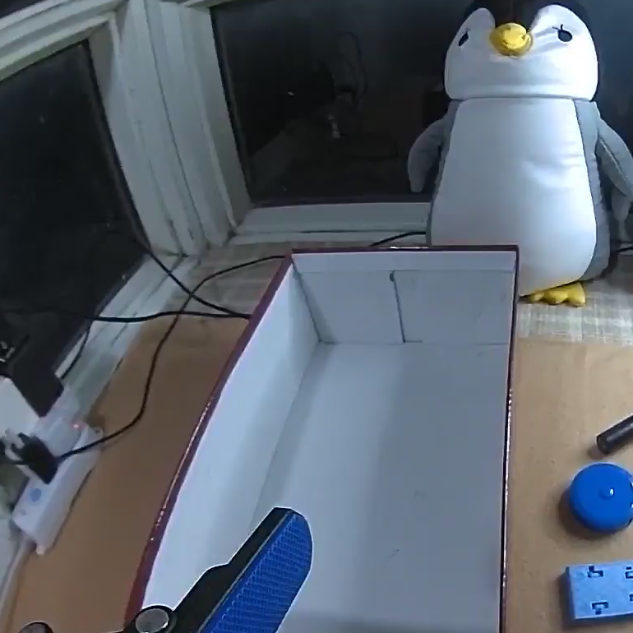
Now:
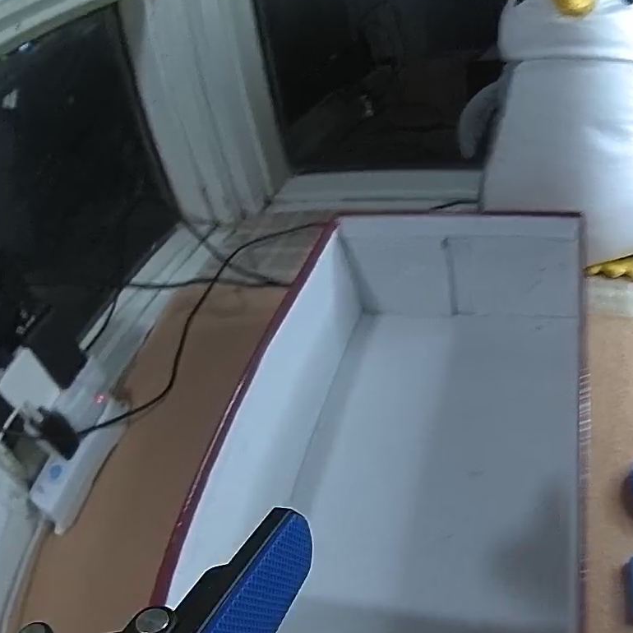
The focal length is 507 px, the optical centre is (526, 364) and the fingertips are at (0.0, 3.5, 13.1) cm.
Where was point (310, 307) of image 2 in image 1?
[269, 337]
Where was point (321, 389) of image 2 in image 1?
[277, 414]
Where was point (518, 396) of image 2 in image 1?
[459, 419]
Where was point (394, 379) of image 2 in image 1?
[347, 406]
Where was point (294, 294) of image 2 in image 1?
[254, 326]
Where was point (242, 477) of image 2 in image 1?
[207, 499]
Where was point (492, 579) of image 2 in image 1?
[436, 590]
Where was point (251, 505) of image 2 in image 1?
[215, 527]
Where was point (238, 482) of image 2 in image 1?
[203, 504]
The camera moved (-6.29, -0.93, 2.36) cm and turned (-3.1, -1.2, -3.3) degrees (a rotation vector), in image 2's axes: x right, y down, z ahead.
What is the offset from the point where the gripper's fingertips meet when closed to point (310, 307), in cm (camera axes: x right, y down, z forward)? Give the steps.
Match in image 1: (269, 337)
Lens distortion: too large to triangulate
Depth ≈ 32.0 cm
Right of the camera ≈ -14.6 cm
Down from the camera ≈ -3.9 cm
Offset = (right, down, depth) - fingertips = (-14.6, -3.9, 32.0) - (0.0, 3.5, 13.1) = (-14.6, -7.4, 18.9) cm
Would the fingertips close on that exact spot? no
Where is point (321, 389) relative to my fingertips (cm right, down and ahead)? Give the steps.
Match in image 1: (277, 414)
Lens distortion: too large to triangulate
Depth ≈ 35.1 cm
Right of the camera ≈ -15.0 cm
Down from the camera ≈ 1.8 cm
Offset = (right, down, depth) - fingertips = (-15.0, 1.8, 35.1) - (0.0, 3.5, 13.1) = (-15.0, -1.7, 22.0) cm
Would the fingertips close on that exact spot? no
